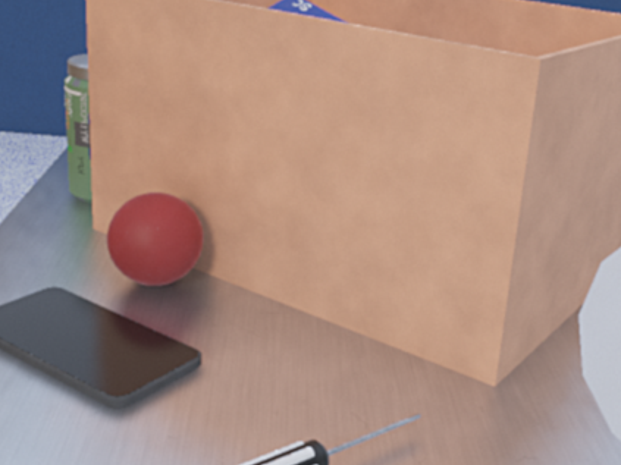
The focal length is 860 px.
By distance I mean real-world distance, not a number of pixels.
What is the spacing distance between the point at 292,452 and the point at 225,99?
291 millimetres

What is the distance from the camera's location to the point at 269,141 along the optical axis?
2.076 ft

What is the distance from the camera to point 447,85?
529mm

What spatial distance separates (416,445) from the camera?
19.93 inches

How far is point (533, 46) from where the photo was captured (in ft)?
2.597

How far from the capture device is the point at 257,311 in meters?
0.654

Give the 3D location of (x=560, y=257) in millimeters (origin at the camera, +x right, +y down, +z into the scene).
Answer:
(181, 18, 610)

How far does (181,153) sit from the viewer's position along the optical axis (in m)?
0.694

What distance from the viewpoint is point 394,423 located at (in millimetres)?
504

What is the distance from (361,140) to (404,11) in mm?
337

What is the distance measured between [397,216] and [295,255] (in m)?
0.101

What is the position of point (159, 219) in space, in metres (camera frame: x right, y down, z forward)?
(-0.111, -0.010, 0.650)

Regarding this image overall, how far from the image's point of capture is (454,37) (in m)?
0.841

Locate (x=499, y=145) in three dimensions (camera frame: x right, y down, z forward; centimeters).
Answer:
(11.6, -5.3, 51.7)

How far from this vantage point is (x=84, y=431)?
510 mm
